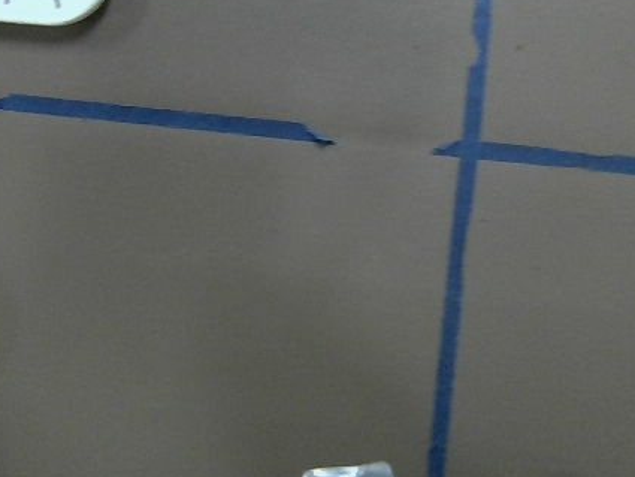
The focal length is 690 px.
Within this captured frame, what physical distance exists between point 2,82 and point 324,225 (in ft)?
0.646

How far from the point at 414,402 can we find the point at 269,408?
0.080 m

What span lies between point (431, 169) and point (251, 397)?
6.28 inches

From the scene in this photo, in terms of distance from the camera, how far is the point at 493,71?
0.371 metres

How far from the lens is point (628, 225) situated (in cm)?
37.7

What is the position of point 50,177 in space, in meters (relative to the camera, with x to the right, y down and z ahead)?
(-0.150, -0.034, 0.380)

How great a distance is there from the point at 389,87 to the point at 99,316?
205 millimetres

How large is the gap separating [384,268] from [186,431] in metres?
0.143

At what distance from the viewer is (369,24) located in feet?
1.214

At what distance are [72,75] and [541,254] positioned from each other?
0.275 m

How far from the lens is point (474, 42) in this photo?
0.370 m

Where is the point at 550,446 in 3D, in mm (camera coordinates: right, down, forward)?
(126, 112, 388)

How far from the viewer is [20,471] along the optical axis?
39.4 centimetres

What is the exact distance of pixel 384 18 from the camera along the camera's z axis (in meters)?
0.370

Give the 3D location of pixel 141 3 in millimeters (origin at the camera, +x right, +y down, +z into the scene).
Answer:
(-97, -129, 371)

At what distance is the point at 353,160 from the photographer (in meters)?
0.376

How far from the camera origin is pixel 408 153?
376mm

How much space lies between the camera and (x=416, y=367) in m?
0.385
